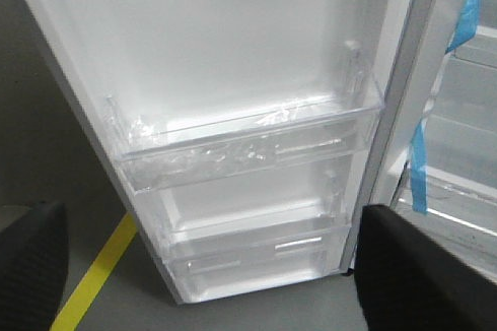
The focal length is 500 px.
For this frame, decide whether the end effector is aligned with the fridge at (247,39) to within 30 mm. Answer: No.
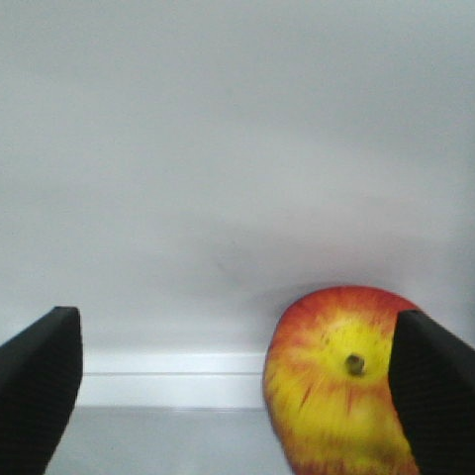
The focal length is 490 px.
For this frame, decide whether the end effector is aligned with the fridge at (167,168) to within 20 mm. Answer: No.
